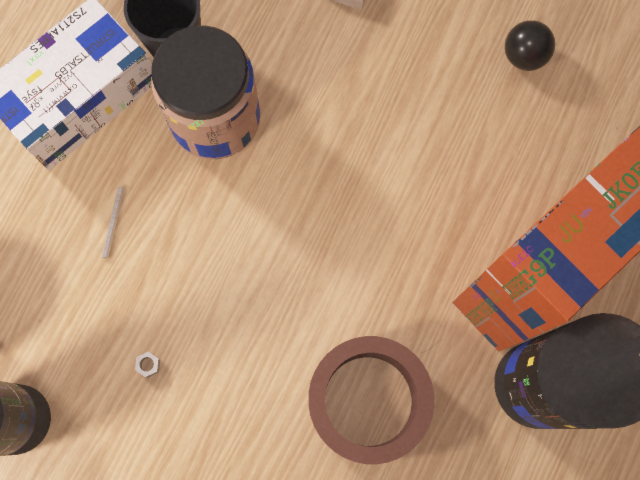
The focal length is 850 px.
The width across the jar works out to 83 mm.
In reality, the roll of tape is 102 mm wide.
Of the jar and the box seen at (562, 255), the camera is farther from the jar.
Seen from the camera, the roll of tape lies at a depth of 701 mm.
